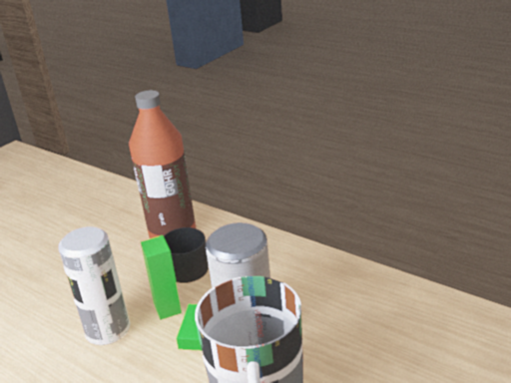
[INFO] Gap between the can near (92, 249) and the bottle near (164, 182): 147 millimetres
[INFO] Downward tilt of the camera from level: 31°
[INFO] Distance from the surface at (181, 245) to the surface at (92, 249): 199 millimetres
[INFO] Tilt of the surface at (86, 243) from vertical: 89°
